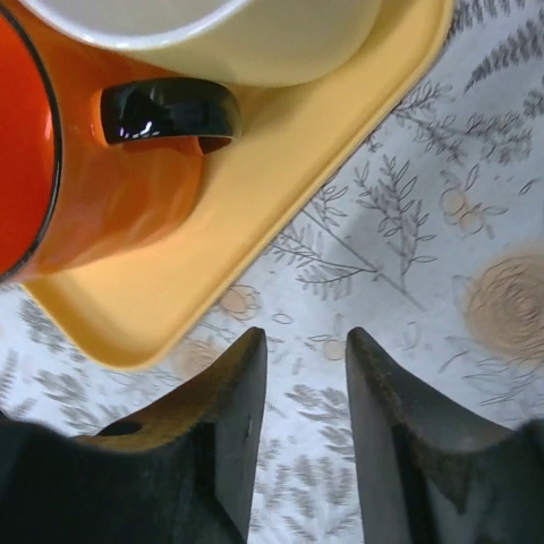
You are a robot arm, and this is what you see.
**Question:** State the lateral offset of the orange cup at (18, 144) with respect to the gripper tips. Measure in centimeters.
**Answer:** left 11.0

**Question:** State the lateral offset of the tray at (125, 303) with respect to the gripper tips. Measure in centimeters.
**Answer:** left 8.5

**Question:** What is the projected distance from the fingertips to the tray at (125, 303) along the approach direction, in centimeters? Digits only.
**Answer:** 5.6

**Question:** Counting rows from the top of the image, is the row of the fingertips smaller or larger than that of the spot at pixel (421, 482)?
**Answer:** smaller

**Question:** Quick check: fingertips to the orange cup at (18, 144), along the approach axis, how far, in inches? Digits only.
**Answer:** 3.0

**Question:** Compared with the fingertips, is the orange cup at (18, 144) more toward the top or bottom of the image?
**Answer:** top

